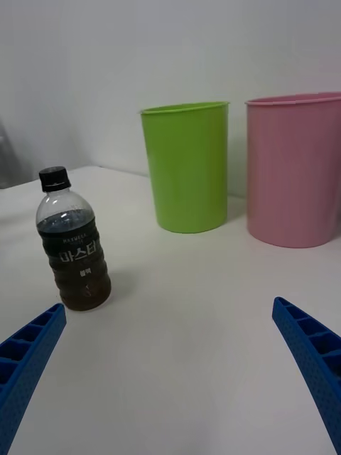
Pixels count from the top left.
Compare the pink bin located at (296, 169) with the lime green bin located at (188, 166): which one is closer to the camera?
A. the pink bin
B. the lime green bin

A

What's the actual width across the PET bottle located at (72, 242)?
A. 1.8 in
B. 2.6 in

B

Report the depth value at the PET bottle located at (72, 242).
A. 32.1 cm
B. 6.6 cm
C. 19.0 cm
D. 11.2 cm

A

